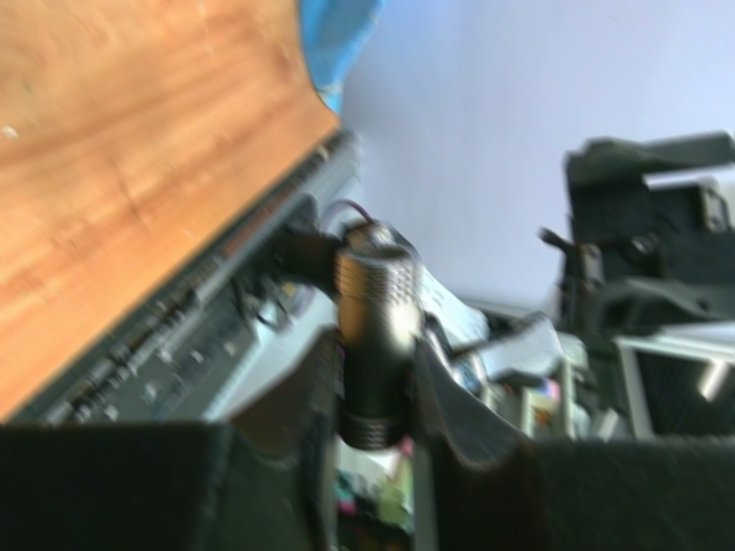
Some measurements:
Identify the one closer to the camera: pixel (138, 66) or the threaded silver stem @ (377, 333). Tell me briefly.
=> The threaded silver stem @ (377, 333), it seems.
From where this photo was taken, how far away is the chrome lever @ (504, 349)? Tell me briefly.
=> Maybe 56.9 centimetres.
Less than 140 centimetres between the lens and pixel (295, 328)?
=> yes
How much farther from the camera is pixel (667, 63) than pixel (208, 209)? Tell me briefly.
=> Just about 19.0 centimetres.
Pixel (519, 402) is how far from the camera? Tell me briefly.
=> Roughly 476.3 centimetres from the viewpoint.
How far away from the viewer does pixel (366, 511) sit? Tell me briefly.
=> It's roughly 417.8 centimetres from the lens.
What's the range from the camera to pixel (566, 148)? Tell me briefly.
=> Maybe 71.3 centimetres.
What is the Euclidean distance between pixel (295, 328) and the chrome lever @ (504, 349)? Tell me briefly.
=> I get 27.3 centimetres.
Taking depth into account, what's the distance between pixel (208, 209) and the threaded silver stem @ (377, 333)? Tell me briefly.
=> I'd say 34.7 centimetres.
